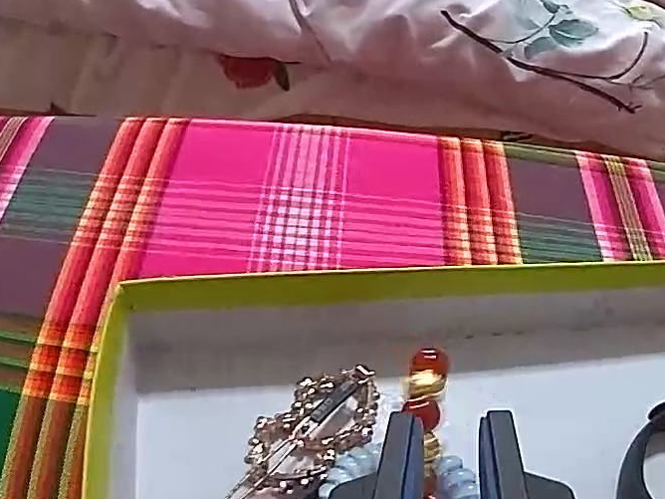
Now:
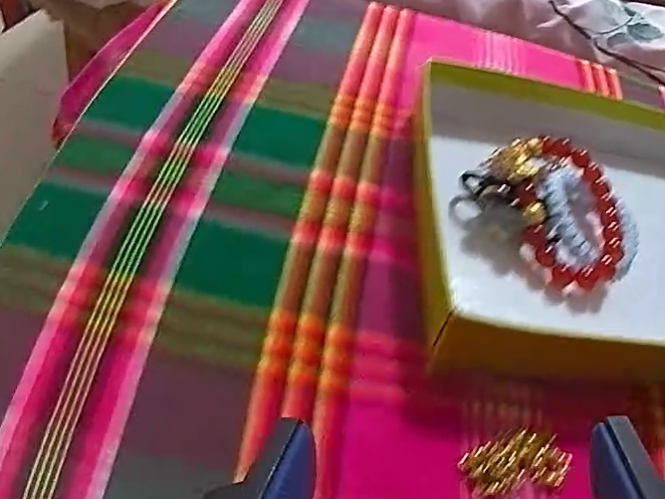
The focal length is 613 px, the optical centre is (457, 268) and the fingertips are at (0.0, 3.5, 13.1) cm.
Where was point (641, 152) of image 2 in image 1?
[537, 322]
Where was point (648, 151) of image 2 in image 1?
[549, 317]
